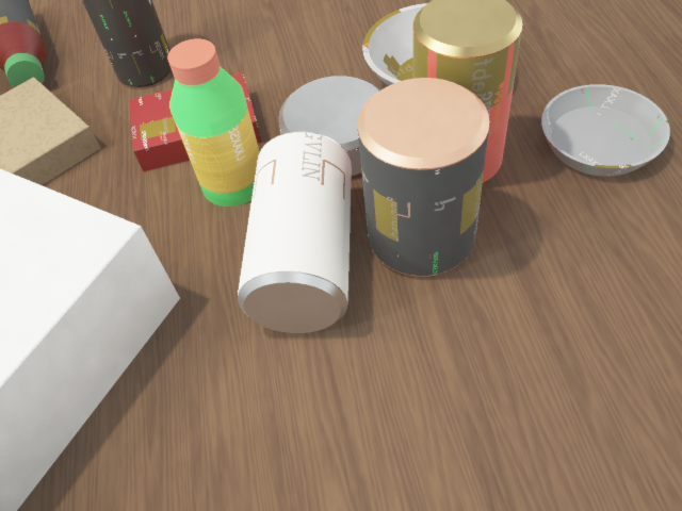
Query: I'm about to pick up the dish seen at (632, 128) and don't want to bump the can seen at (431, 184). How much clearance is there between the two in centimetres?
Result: ~8.0 centimetres
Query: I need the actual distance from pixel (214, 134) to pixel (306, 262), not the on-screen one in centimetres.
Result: ~12.1 centimetres
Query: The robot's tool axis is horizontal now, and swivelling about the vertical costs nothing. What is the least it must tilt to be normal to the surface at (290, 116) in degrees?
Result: ~90°
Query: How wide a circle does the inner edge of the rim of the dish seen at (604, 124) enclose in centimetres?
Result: ~8.5 centimetres
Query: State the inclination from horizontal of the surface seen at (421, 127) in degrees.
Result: ~0°
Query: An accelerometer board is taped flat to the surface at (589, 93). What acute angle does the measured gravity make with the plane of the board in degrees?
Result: ~23°
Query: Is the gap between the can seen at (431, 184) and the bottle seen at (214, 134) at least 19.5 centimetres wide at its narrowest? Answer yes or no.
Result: No
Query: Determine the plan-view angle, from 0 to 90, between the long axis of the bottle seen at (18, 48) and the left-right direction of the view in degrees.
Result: ~64°
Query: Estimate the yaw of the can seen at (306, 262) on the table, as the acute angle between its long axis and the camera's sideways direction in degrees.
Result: ~88°
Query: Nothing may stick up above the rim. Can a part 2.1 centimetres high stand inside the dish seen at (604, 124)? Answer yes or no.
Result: No
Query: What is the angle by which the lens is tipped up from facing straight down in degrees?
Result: ~37°
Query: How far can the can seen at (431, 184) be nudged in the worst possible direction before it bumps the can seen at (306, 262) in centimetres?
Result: ~1.0 centimetres
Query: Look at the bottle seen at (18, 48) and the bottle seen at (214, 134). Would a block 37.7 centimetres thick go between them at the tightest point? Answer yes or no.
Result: No
